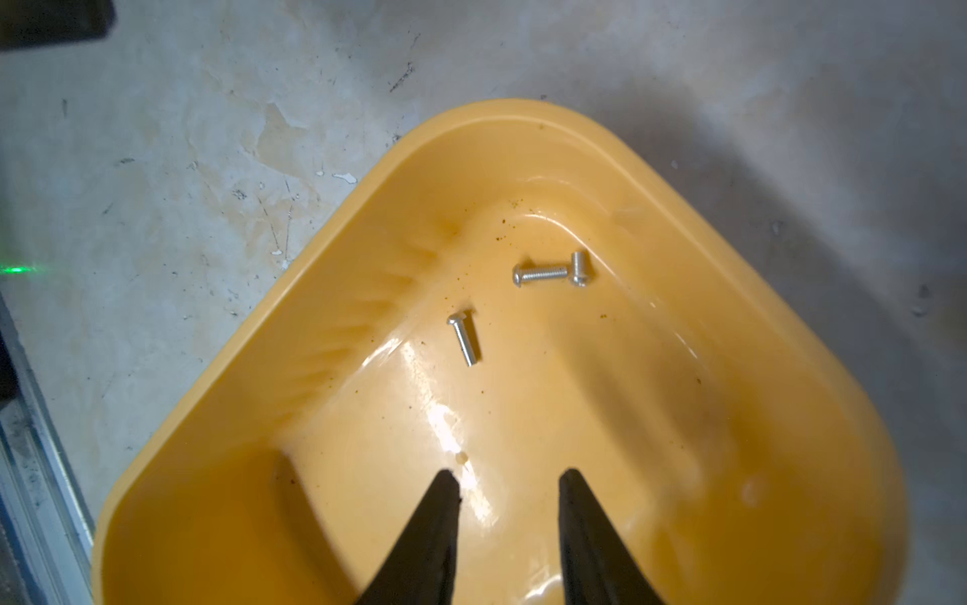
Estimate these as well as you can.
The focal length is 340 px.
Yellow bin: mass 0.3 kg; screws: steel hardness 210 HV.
Is the storage box at (365, 292) less than 4 cm from the gripper's fingertips? Answer: No.
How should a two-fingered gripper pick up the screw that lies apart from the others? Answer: Pinch it gently across its shaft.
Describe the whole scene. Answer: A yellow plastic bin with rounded corners sits on a worn, stained grey surface. A few small metal screws lie on its shiny floor, two of them touching and one on its own. Two dark gripper fingers reach in from the bottom edge, and a small green light glows at the left.
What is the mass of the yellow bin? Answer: The yellow bin has a mass of 0.3 kg.
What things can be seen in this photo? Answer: Three metal screws, a yellow plastic bin, two dark gripper fingers, a grey surface and a small green light are in view.
